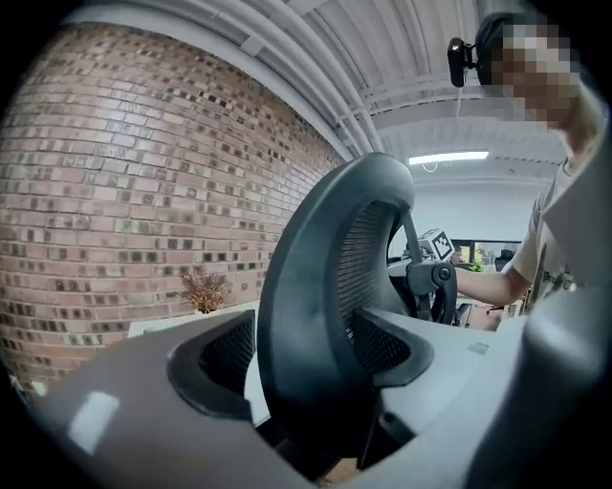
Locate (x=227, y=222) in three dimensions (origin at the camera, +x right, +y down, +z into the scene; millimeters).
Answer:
(-413, -113, 708)

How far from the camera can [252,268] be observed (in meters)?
0.84

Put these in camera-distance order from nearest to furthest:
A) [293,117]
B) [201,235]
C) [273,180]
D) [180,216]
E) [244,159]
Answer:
[180,216] < [201,235] < [244,159] < [273,180] < [293,117]

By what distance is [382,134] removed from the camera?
5.150 feet

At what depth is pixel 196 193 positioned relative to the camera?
22.55 inches

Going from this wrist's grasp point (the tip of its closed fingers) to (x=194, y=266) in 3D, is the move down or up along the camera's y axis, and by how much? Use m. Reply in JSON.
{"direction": "down", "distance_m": 0.059}

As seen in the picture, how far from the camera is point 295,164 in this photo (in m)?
1.10

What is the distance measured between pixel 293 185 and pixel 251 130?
49.7 centimetres

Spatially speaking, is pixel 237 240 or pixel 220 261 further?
pixel 237 240

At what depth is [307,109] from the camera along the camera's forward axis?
3.829 ft

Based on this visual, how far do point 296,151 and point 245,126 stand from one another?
49.5 cm

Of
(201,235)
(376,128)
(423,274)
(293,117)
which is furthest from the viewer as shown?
(376,128)

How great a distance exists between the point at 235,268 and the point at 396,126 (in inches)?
92.63

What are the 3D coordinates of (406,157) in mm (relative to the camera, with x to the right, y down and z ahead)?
(2044, -1739, 2296)

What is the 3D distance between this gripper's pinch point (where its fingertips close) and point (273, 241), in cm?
88.7

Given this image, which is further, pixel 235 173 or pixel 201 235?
pixel 235 173

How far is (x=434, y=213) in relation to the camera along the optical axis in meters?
2.42

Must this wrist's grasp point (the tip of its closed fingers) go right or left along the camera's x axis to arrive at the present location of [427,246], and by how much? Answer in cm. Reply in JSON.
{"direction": "right", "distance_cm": 25.7}

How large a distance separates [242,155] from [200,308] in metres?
0.83

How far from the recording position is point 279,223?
99.9 cm

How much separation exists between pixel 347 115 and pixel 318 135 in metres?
0.38

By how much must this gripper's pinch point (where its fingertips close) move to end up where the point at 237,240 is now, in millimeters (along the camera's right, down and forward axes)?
(-384, -71, 653)

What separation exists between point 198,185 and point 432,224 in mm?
3700

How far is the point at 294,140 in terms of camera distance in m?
1.07

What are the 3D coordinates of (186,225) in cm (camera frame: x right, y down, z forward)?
(-53.9, -8.0, 55.0)

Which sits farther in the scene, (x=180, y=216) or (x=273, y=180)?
(x=273, y=180)

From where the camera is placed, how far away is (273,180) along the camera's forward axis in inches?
36.80
